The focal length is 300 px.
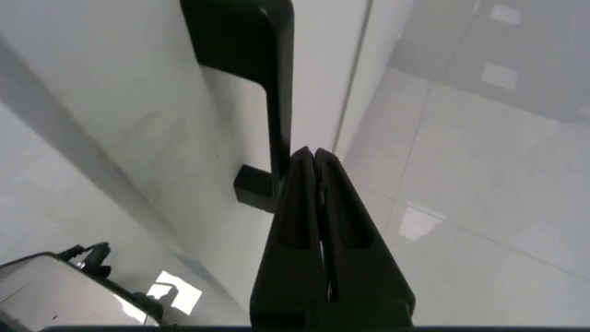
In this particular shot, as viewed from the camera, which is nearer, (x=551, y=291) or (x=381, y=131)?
(x=551, y=291)

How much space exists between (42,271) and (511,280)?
34.65 inches

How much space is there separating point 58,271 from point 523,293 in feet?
2.871

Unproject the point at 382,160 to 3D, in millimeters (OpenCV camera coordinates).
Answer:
(250, -15, 832)

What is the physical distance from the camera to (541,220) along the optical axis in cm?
73.4

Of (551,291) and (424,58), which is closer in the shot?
(551,291)

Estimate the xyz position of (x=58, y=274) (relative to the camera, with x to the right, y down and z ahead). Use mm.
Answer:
(-336, 155, 429)

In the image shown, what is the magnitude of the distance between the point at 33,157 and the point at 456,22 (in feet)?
3.922

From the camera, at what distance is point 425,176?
804 millimetres

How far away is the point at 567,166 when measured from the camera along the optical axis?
2.693ft

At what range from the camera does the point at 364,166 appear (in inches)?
32.41

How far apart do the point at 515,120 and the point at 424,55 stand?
34.2 centimetres

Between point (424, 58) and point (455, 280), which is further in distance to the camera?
point (424, 58)

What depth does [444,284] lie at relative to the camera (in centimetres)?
66.4

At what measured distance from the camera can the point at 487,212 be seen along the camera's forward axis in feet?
2.453

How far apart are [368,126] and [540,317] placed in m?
0.593

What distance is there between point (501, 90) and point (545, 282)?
581mm

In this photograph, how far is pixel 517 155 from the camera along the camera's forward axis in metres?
0.841

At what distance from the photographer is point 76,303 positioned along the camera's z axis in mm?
408

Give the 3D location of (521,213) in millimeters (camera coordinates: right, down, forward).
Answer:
(577, 118, 746)

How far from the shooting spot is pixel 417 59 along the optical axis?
0.972 m
